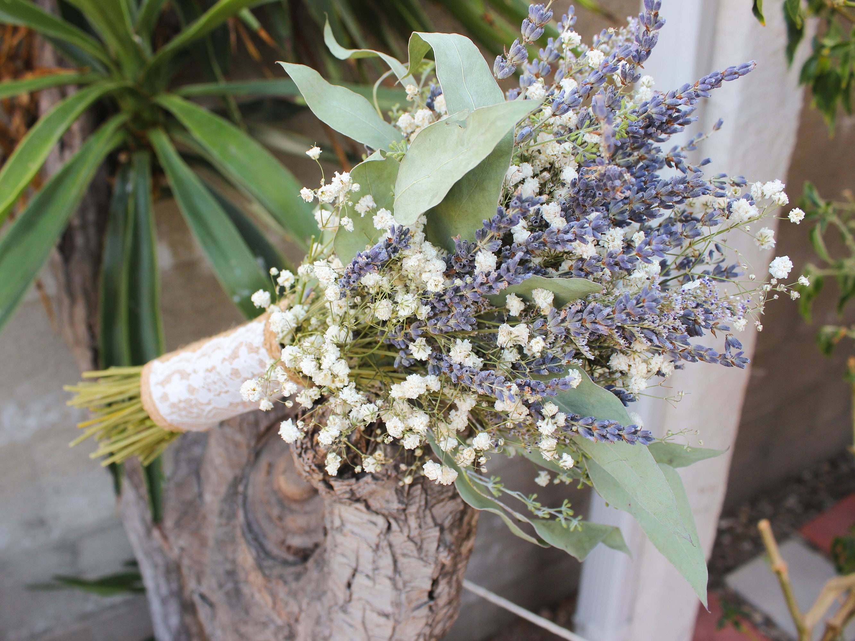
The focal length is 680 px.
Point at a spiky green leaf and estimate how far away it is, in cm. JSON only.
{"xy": [211, 228], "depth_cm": 54.7}
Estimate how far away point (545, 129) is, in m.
0.342
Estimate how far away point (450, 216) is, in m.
0.333
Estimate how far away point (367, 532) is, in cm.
42.9
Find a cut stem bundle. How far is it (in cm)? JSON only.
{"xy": [118, 417], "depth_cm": 49.2}
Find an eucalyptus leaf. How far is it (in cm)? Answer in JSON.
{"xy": [654, 527], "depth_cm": 34.9}
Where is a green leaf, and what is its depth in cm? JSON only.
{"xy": [130, 272], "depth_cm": 56.9}
